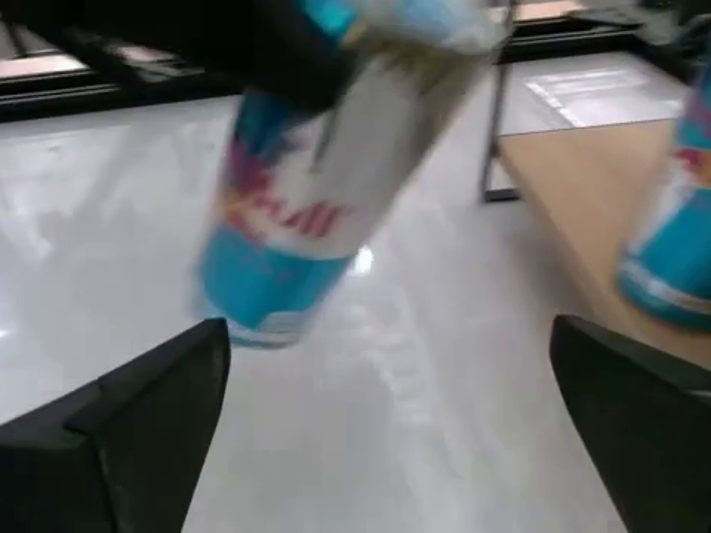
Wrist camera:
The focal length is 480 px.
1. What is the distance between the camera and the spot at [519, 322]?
approximately 24.6 centimetres
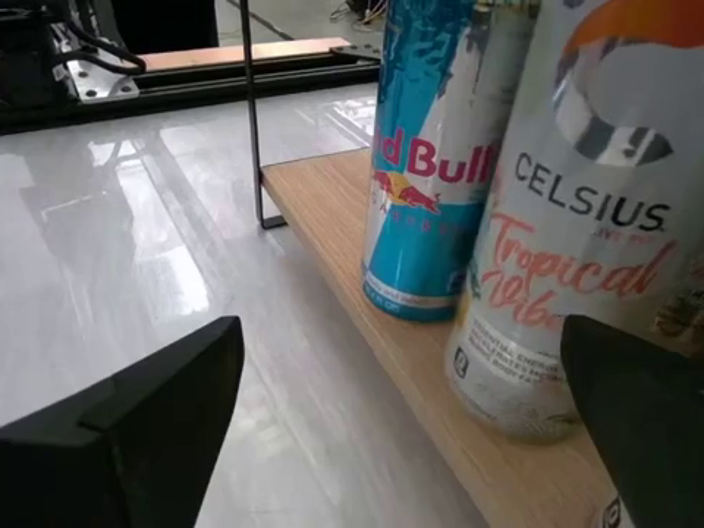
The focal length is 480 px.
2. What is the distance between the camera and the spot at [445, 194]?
approximately 16.3 centimetres
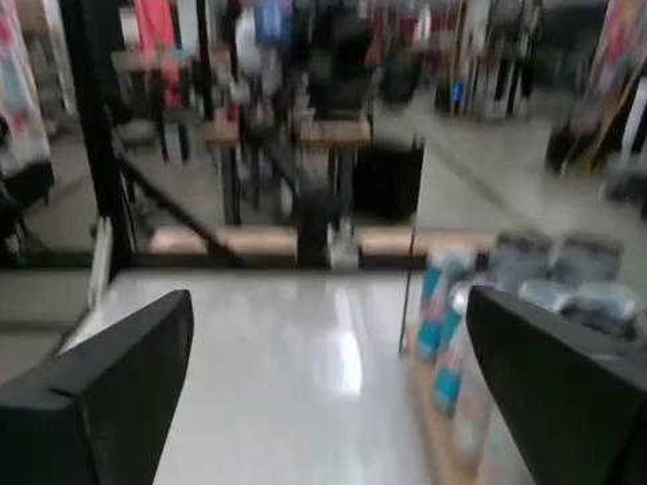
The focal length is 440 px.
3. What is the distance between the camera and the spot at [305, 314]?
approximately 69.7 centimetres
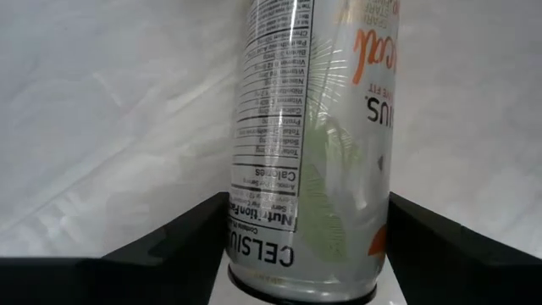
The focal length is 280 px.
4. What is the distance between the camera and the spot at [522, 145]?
approximately 16.3 centimetres
